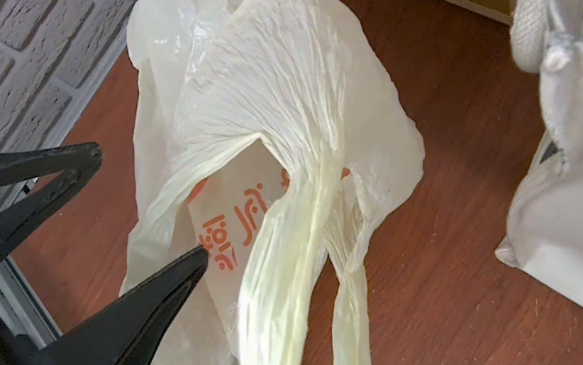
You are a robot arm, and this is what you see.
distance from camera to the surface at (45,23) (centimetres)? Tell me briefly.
It's about 59.9 centimetres away.

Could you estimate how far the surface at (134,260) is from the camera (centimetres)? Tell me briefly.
The camera is 22.4 centimetres from the surface at (134,260).

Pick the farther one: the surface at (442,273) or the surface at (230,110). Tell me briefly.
Probably the surface at (442,273).

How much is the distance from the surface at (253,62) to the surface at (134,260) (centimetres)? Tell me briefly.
10.3 centimetres or so.

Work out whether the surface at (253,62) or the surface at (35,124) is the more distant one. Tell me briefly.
Probably the surface at (35,124).

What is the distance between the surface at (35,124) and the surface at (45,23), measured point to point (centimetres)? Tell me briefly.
roughly 13.0 centimetres

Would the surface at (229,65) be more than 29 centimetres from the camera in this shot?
no

